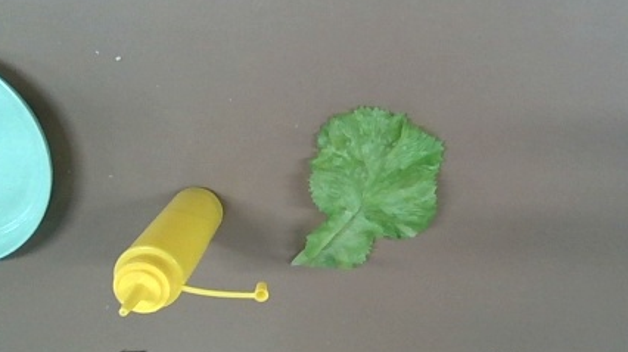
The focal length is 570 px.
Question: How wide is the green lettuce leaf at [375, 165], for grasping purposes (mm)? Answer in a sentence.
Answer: The green lettuce leaf at [375, 165] is approximately 110 millimeters in width.

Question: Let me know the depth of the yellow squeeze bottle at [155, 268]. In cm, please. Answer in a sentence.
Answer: The distance from the camera to the yellow squeeze bottle at [155, 268] is 37.5 centimeters.

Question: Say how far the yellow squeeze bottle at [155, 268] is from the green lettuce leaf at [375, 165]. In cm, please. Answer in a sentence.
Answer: The distance from the yellow squeeze bottle at [155, 268] to the green lettuce leaf at [375, 165] is 20.2 centimeters.

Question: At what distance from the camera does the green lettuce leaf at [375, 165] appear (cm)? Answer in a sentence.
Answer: The camera is separated from the green lettuce leaf at [375, 165] by 49.5 centimeters.

